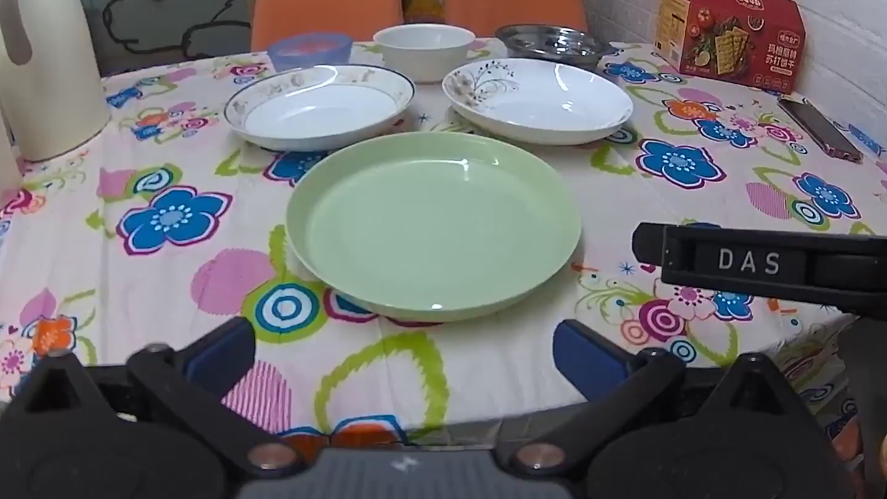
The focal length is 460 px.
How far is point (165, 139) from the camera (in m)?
0.400
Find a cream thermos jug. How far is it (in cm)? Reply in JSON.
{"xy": [41, 48], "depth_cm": 32.8}
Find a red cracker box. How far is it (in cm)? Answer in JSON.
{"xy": [730, 29], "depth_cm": 49.3}
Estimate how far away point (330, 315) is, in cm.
22.7
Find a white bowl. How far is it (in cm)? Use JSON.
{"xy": [426, 51], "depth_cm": 44.5}
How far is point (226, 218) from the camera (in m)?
0.296
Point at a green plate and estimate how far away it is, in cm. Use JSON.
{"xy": [435, 227], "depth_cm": 28.4}
